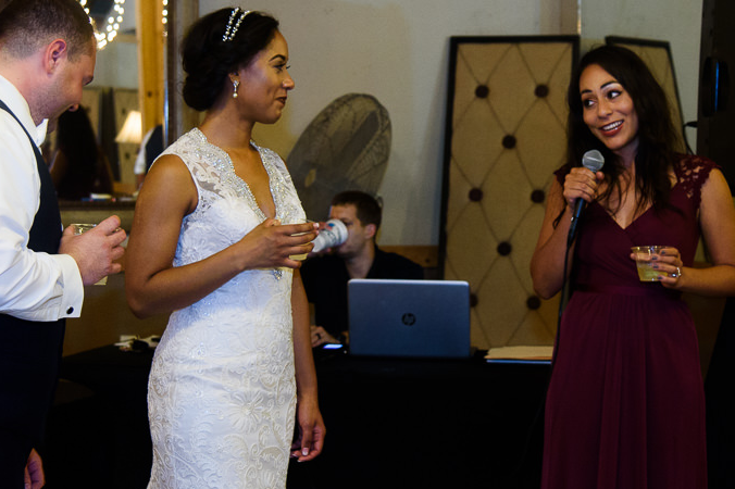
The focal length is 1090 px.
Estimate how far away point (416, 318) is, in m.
3.47
